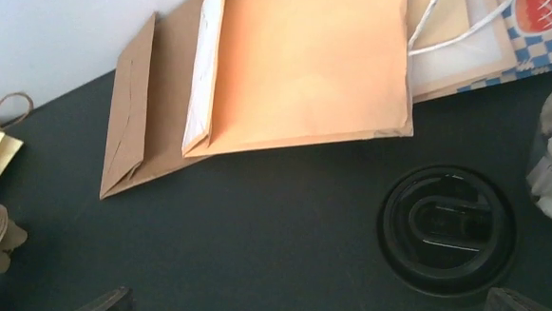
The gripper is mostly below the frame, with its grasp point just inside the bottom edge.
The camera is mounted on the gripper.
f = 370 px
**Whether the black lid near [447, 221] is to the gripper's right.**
Yes.

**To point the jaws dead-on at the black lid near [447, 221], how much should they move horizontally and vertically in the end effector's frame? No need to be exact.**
8cm right, 5cm down.

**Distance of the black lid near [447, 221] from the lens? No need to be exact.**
About 23cm.

